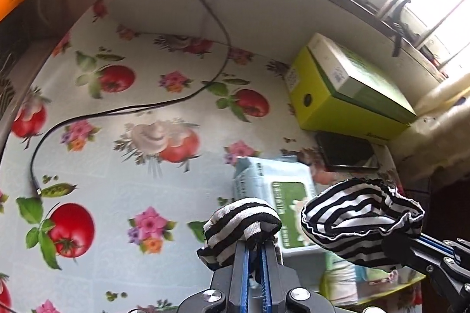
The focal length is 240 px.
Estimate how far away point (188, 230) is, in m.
0.285
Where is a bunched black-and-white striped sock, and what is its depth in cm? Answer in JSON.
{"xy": [240, 228], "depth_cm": 11.5}
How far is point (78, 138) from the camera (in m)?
0.266
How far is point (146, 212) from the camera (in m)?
0.272
